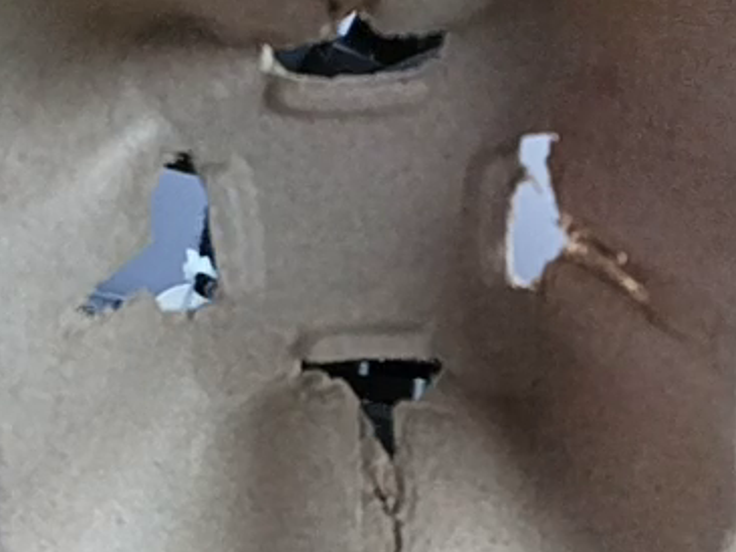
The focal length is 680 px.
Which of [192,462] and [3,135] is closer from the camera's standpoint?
[3,135]

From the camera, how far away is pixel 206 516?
78 millimetres

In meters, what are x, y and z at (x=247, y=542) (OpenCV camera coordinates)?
(-0.015, 0.032, 0.077)

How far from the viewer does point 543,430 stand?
0.08m

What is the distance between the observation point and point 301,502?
3.06 inches

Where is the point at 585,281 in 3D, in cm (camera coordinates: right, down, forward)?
(2.5, 0.0, 7.5)

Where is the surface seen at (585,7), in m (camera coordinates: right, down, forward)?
(0.020, -0.026, 0.059)

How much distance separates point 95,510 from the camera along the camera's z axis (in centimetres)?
6.9

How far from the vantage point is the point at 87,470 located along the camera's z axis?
0.227 ft

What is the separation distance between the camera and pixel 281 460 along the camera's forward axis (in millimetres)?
81

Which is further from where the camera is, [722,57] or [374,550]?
[374,550]

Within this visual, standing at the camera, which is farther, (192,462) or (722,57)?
(192,462)

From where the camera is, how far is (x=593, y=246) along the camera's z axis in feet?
0.24

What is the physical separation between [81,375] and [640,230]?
61 mm

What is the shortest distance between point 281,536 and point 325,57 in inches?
8.04

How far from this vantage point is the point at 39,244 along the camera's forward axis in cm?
6.3

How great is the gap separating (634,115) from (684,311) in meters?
0.02

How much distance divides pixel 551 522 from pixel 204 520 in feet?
0.14

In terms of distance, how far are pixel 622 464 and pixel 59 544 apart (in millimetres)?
64

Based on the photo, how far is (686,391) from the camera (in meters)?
0.06
